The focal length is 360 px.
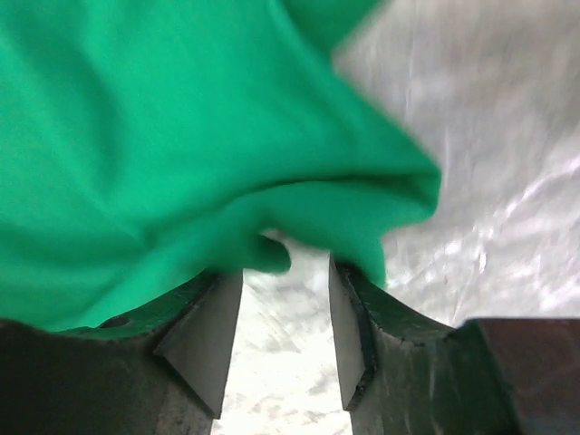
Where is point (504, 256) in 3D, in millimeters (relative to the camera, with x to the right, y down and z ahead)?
(110, 22, 189)

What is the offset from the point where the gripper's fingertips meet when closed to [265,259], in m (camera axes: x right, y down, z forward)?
(-0.010, 0.003, 0.024)

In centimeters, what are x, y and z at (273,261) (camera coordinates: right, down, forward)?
(-1.2, 2.2, 17.5)

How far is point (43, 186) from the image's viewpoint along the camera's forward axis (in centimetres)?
15.7

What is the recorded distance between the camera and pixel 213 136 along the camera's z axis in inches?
6.12

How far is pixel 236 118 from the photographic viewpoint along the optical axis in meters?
0.154

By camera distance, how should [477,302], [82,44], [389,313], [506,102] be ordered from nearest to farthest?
[389,313] → [82,44] → [506,102] → [477,302]

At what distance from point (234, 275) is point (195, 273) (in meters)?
0.036

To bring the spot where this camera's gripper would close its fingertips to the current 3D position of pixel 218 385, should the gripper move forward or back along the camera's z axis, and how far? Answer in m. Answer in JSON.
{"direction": "back", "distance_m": 0.040}

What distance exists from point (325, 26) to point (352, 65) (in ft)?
0.064

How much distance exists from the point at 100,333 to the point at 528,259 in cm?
20.5

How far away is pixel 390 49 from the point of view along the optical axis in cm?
15.2

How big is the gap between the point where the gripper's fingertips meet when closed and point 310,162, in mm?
45

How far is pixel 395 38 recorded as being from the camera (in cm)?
15.0

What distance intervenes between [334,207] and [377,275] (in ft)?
0.141

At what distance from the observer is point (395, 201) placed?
16.6cm

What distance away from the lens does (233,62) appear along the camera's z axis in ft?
0.479

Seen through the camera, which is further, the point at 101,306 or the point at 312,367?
the point at 312,367

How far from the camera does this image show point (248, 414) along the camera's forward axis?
0.210 metres

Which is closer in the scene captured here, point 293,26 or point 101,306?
point 293,26

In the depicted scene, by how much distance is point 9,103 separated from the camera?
143 millimetres

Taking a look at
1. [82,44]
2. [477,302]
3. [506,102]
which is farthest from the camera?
[477,302]

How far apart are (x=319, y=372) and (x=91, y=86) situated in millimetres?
183

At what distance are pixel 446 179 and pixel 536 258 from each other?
0.072 m

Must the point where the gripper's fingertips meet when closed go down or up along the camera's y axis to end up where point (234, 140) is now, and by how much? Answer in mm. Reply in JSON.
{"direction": "up", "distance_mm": 51}

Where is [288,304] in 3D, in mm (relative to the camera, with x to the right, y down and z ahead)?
(-5, 47, 188)

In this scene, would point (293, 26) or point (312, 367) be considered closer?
point (293, 26)
